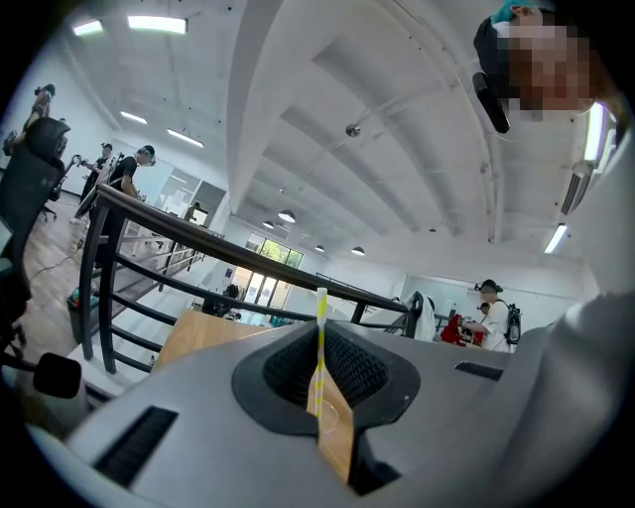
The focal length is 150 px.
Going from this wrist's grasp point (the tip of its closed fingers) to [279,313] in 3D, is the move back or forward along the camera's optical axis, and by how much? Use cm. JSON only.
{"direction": "forward", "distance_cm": 63.8}

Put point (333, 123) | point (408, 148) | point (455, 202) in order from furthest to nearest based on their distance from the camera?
point (455, 202)
point (333, 123)
point (408, 148)

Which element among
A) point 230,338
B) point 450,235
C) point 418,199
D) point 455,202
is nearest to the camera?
point 230,338

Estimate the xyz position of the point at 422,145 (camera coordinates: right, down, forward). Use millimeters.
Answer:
(1991, -2061, 2189)

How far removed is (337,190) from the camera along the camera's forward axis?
4762mm

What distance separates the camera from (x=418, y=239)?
17.369 feet

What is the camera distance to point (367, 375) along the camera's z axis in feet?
0.202

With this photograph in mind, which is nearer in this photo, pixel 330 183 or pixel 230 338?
pixel 230 338

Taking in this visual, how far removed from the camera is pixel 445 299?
4514 mm

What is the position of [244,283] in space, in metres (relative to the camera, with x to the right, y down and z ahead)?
(-3.569, 1.513, 6.677)

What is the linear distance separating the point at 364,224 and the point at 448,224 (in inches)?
128.28

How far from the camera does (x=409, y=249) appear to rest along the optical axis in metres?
5.445

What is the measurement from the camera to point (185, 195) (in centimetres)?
359.4

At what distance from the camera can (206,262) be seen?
396.2cm

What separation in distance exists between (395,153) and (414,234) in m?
3.819

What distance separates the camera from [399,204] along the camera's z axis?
439.0 centimetres

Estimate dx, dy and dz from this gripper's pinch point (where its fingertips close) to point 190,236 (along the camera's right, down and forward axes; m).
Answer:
(-0.527, -0.115, 0.383)

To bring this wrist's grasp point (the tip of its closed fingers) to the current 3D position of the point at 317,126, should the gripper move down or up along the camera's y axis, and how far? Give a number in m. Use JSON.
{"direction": "up", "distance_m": 2.875}

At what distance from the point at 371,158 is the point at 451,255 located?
14.323 feet

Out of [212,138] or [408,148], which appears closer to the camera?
[408,148]

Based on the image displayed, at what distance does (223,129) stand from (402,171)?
468.0 cm

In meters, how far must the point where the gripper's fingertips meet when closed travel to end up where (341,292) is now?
0.866

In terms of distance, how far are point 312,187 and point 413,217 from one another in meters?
3.712

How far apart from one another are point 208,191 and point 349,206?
16.382 feet

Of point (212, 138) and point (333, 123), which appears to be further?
point (212, 138)

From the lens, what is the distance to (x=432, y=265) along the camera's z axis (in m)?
4.747

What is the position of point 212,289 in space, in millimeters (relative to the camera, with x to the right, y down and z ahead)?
(-4936, 1745, 6017)
